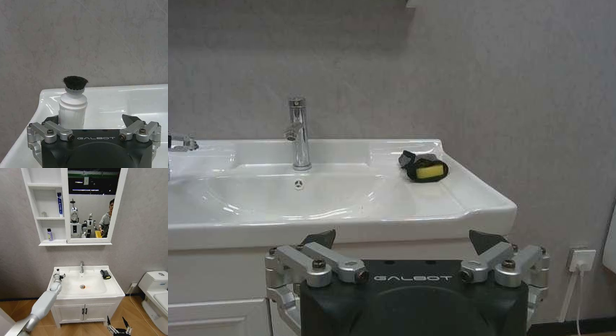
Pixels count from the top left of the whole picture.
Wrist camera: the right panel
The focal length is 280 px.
(1) Need depth of the towel at (423, 169) from the camera.
Solution: 67.2 centimetres
(2) Need depth of the spot at (584, 194) from the camera.
Solution: 98.9 centimetres
(3) Need depth of the spot at (592, 269) from the camera.
Solution: 107.9 centimetres
(4) Need depth of the spot at (601, 238) from the camera.
Solution: 104.4 centimetres
(5) Need depth of the spot at (374, 252) from the camera.
Solution: 42.8 centimetres
(6) Need depth of the spot at (513, 76) from the camera.
Solution: 85.1 centimetres
